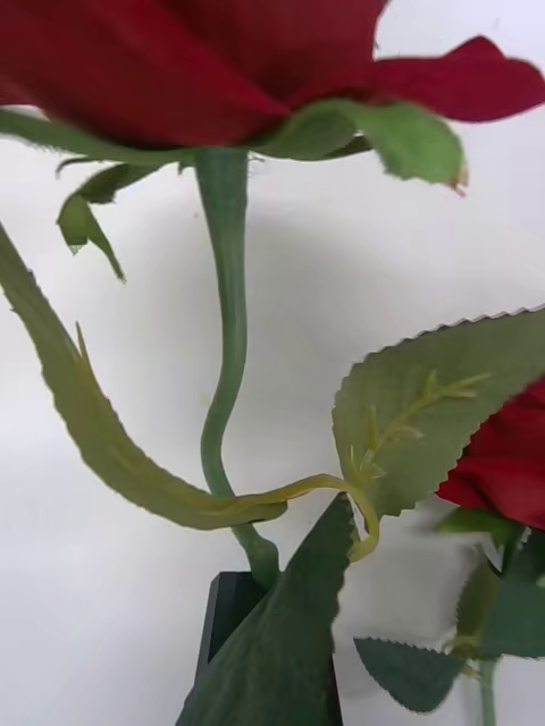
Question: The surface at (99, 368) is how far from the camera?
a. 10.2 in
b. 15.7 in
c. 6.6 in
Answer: c. 6.6 in

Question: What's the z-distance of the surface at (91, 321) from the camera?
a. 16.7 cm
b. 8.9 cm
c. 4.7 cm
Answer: a. 16.7 cm

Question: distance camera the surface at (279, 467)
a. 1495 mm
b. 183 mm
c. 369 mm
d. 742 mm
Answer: b. 183 mm

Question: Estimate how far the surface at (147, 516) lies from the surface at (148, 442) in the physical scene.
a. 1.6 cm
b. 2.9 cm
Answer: b. 2.9 cm

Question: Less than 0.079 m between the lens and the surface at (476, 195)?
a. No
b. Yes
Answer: a. No

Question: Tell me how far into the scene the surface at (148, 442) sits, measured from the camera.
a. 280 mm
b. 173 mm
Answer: b. 173 mm

